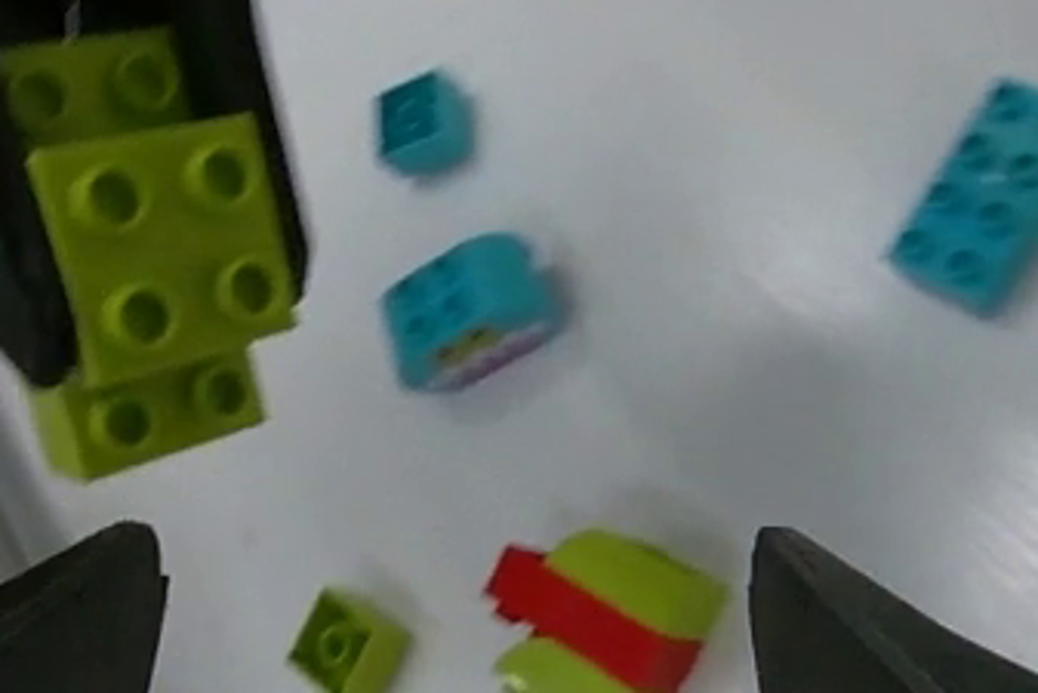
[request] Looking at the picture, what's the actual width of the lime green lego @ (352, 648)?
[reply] 3.7 centimeters
